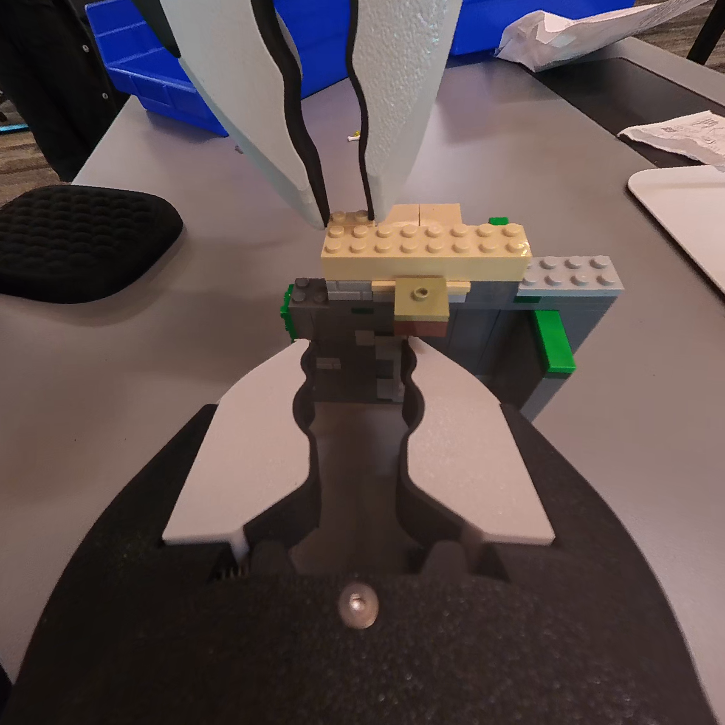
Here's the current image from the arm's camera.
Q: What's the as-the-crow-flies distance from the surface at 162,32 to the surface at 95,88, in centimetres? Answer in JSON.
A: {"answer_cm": 130.5}
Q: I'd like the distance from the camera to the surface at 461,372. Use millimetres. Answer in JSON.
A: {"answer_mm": 106}
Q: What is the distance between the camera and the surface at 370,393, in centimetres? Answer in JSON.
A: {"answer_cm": 17.6}
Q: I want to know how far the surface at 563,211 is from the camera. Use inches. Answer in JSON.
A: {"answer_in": 10.9}
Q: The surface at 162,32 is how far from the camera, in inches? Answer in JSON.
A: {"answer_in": 3.2}
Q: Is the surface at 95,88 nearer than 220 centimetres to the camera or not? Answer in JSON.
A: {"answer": true}
